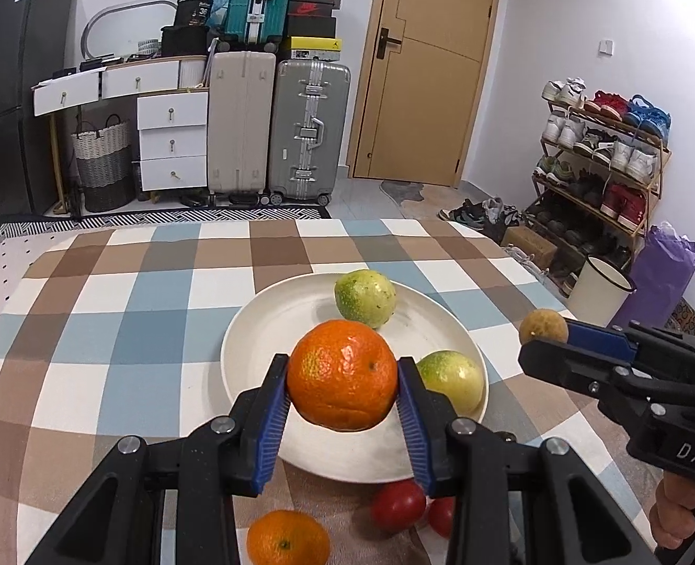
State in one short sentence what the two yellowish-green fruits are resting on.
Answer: The two yellowish-green fruits are on a white plate.
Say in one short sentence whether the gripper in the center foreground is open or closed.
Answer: The gripper is closed around an orange fruit, with its jaws held apart by it.
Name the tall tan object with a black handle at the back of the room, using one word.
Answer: Door
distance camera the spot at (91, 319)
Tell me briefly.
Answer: 258 millimeters.
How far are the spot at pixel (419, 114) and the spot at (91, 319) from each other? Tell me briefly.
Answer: approx 2404 millimeters
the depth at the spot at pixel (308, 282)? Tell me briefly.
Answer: Close to 328 millimeters.
